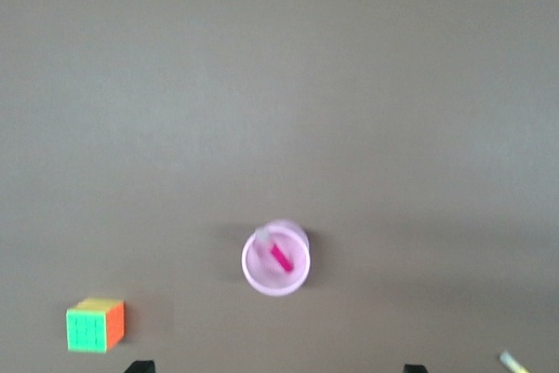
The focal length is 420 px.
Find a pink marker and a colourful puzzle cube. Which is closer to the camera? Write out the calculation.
Pink marker: at (263, 235), depth ≈ 56.1 cm
Colourful puzzle cube: at (97, 319), depth ≈ 61.9 cm
Comparison: 56.1 < 61.9
Closer: pink marker
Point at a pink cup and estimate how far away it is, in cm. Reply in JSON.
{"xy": [263, 270], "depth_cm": 61.6}
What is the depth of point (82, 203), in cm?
65.1
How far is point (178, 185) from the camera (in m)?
0.641
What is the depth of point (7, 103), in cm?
63.2
